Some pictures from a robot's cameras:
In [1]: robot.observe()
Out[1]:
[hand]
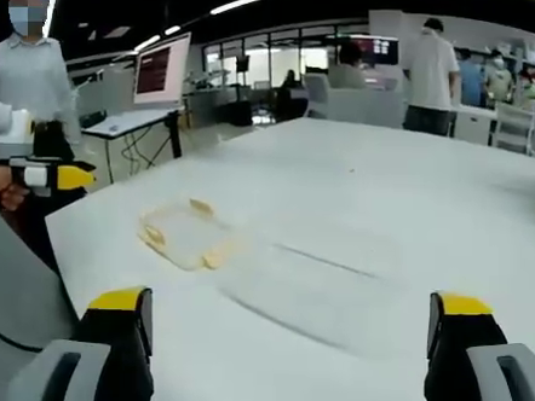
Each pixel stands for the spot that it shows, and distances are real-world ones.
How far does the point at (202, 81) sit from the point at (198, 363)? 5.73 metres
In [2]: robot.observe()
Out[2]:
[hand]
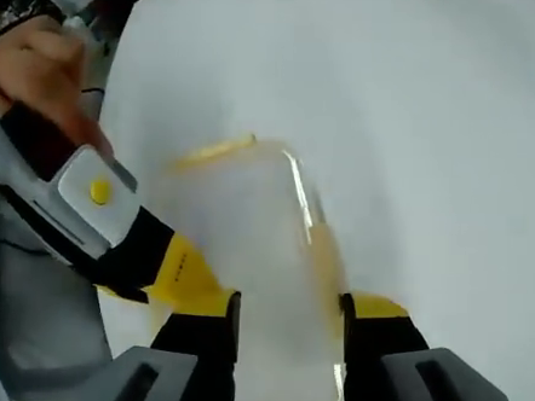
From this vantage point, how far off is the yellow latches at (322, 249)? 0.19 metres
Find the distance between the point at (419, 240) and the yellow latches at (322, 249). 0.08 metres
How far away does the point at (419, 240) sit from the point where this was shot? 0.17 metres
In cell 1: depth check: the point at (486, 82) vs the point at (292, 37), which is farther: The point at (292, 37)
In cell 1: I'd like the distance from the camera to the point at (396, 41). 2.61 metres
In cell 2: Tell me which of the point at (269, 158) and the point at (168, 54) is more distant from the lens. The point at (168, 54)
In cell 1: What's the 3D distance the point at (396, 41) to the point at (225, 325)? 3.69 metres
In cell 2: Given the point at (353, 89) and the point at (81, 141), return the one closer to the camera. The point at (81, 141)
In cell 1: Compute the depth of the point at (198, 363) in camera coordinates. 0.20 metres
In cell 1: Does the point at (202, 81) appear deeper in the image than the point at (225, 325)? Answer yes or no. Yes
